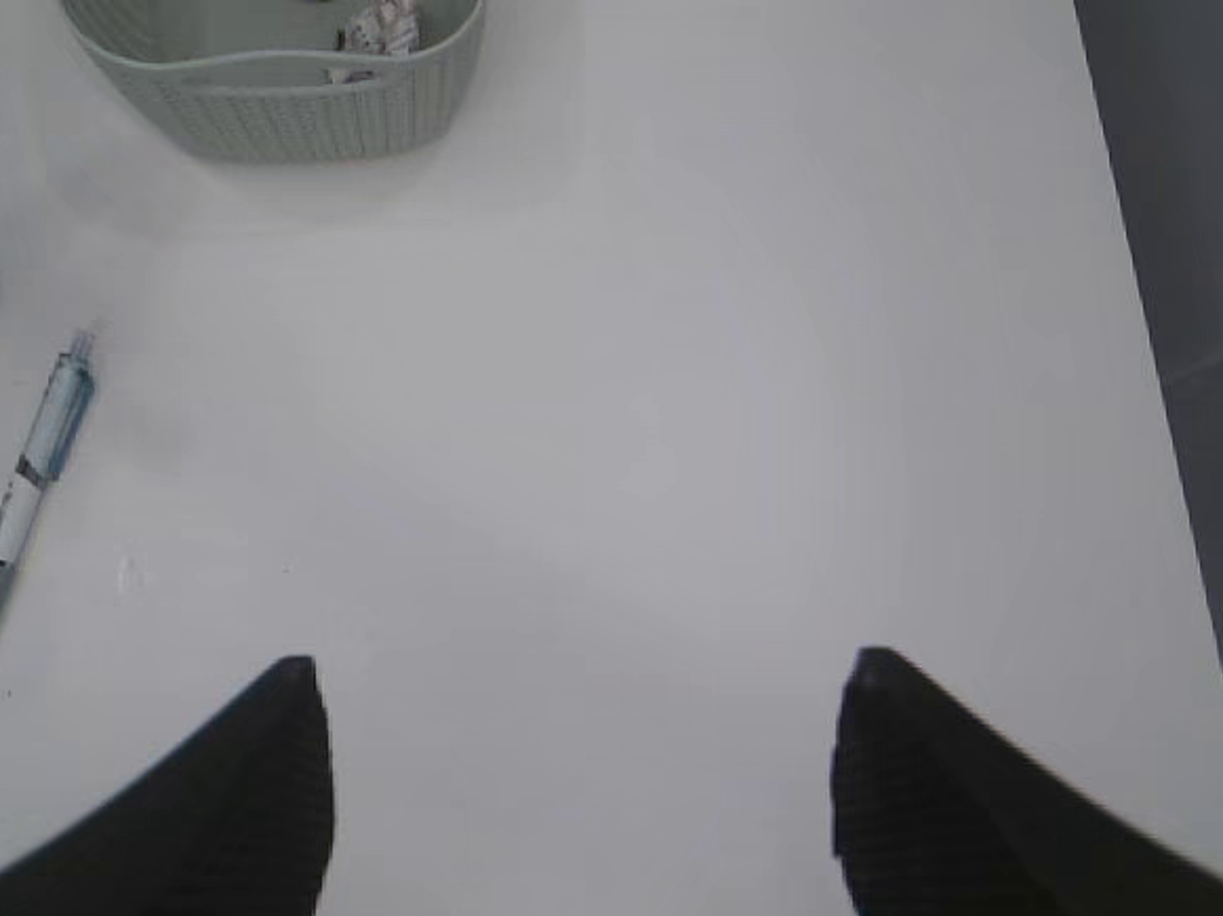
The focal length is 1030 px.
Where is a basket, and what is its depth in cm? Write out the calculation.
Position in the image: (272, 95)
Endpoints: (110, 82), (468, 82)
Size in the image = 468 − 110 = 358 px
True size ≈ 12.8 cm
Distance from the camera = focal length × true size / size in the image = 1030 × 12.8 / 358 = 36.8 cm
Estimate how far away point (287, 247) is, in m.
0.441
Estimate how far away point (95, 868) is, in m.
0.077
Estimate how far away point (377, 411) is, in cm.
43.1
